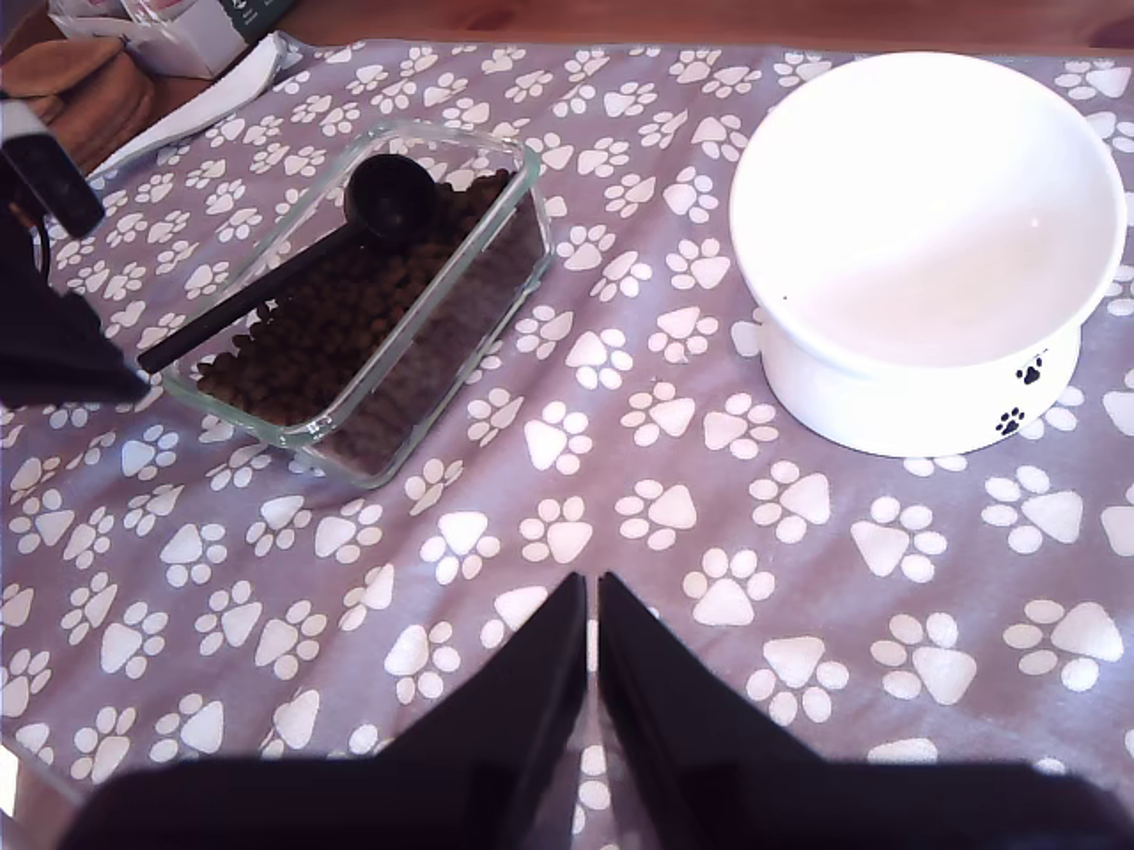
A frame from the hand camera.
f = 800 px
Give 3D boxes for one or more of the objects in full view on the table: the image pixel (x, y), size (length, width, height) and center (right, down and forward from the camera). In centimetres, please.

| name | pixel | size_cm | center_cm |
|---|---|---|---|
| white ceramic bowl | [925, 243] | [12.4, 12.1, 8.8] | [13.1, -6.0, 30.0] |

